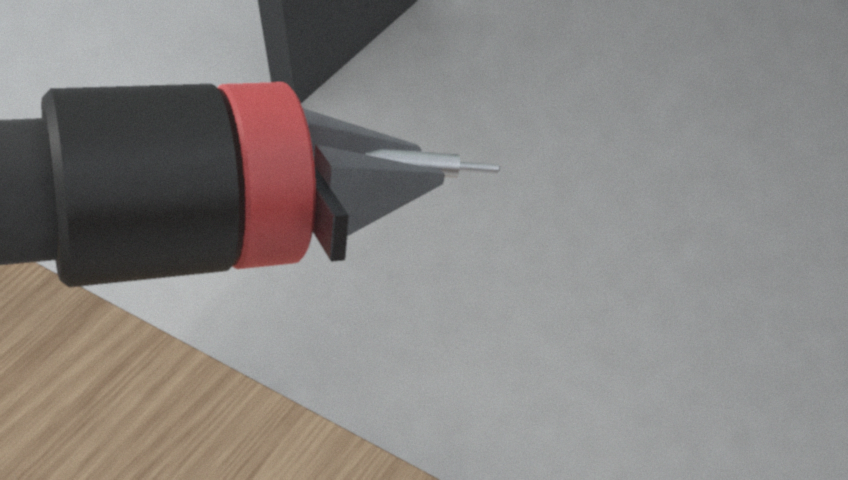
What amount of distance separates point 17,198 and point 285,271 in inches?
70.67

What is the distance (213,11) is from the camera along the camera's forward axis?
9.324 feet

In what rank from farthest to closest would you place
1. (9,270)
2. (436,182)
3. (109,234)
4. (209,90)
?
(9,270), (436,182), (209,90), (109,234)

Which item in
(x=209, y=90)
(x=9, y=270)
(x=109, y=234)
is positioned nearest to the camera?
(x=109, y=234)

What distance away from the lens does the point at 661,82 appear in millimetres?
2556

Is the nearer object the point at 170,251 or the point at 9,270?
the point at 170,251

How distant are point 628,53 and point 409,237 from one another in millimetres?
893

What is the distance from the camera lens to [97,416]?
2.400 ft

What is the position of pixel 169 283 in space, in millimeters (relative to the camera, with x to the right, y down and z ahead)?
(-542, 93, 2104)

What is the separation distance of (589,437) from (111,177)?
1579 mm

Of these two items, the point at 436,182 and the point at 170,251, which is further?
the point at 436,182

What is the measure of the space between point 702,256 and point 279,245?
6.129 ft

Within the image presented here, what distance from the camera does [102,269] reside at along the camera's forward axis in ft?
1.15

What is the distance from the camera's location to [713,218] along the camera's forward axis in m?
2.20

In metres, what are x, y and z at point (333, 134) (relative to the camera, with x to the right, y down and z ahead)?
(-0.037, -0.044, 0.409)

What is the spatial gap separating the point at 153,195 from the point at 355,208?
79mm

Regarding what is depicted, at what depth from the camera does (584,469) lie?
69.49 inches

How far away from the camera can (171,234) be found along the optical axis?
1.146ft

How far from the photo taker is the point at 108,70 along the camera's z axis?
265.1cm

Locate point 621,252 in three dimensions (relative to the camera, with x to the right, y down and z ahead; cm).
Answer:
(42.7, 2.7, 213.6)

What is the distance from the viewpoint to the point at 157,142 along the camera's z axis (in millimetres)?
343

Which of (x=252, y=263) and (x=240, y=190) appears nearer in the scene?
(x=240, y=190)

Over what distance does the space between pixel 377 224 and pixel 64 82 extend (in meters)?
1.01
